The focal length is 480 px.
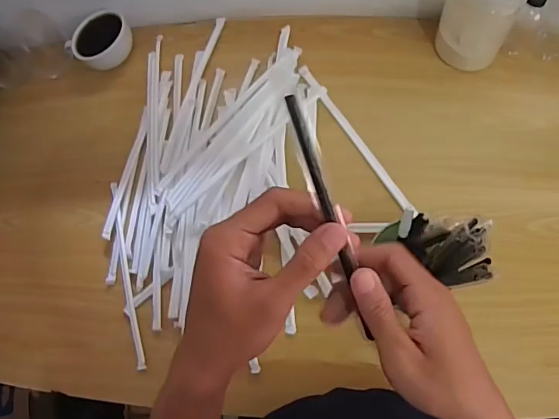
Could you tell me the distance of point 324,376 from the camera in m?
0.49

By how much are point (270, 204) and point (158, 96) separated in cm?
42.6

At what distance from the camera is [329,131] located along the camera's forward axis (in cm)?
60.4

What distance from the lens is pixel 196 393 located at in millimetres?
305

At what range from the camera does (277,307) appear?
281mm

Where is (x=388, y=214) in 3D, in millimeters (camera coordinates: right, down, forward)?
(132, 5, 573)

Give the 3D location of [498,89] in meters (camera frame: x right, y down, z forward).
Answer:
(0.295, -0.175, 0.597)

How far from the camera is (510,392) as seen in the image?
0.49 meters

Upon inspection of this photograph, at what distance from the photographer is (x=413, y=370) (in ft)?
0.90

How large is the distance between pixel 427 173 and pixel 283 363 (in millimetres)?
293

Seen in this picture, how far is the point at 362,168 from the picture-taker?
59.1 centimetres

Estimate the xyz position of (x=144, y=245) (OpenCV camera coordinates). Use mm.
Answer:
(-176, 43, 603)

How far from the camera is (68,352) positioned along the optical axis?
0.60m

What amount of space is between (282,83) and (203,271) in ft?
1.24

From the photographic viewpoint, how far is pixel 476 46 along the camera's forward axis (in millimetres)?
558
